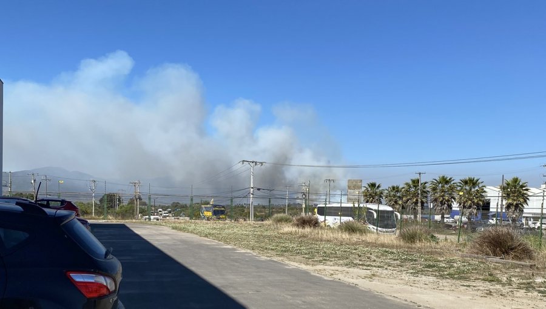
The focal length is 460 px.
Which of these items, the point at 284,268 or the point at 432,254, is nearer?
the point at 284,268

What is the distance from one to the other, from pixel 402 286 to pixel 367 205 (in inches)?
1031

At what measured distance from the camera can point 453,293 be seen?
32.1ft

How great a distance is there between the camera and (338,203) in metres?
40.5

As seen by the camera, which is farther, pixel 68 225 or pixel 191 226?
pixel 191 226

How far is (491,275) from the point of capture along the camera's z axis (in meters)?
12.4

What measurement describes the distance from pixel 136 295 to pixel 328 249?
1149 centimetres

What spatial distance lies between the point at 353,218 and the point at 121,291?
86.9 feet

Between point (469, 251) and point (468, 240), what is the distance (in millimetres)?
4722

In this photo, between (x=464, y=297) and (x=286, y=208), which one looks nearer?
(x=464, y=297)

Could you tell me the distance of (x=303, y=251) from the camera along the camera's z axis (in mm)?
17938

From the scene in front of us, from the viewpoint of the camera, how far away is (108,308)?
152 inches

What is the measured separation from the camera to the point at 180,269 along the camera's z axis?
470 inches

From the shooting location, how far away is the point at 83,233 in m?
4.22

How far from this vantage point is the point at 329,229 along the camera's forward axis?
27.5m

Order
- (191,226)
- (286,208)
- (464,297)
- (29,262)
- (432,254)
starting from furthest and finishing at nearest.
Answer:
1. (286,208)
2. (191,226)
3. (432,254)
4. (464,297)
5. (29,262)

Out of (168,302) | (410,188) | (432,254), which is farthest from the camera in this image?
(410,188)

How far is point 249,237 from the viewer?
79.8 feet

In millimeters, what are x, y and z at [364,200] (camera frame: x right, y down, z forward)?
(13427, 6825, 67250)

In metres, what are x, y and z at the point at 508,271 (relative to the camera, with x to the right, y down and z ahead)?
(6.82, 3.41, 13.27)

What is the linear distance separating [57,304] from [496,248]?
16.1 m

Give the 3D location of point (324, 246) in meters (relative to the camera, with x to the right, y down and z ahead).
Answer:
(2.27, 4.05, 20.02)

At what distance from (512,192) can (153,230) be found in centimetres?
3694
